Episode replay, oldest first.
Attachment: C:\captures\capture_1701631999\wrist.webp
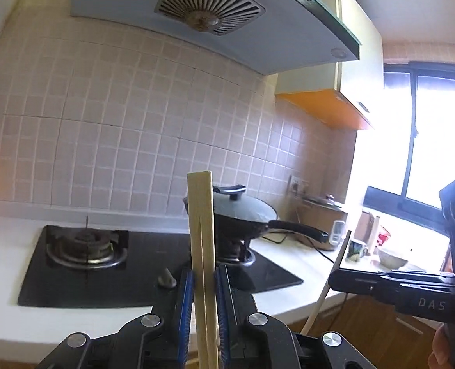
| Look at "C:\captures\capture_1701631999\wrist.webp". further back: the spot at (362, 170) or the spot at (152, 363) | the spot at (362, 170) |
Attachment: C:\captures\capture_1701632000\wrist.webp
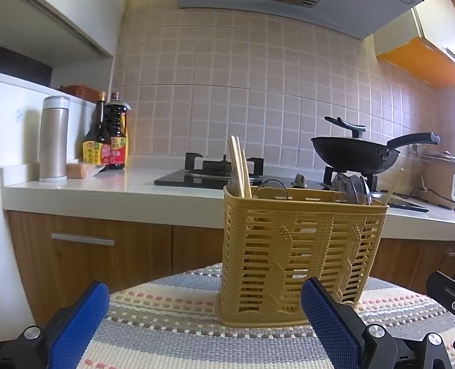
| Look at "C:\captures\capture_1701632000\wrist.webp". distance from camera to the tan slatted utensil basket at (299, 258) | 22.1 centimetres |
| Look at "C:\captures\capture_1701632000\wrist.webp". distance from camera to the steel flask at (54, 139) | 43.1 centimetres |
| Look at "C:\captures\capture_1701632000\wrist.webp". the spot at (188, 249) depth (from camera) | 38.8 centimetres |
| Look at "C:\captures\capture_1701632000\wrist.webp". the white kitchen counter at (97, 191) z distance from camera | 36.1 centimetres |
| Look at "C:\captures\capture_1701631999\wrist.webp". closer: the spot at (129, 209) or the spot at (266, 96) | the spot at (129, 209) |
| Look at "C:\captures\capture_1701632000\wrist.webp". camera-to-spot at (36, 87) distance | 43.0 centimetres |
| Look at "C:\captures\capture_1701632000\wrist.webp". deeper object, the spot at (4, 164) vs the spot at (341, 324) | the spot at (4, 164) |
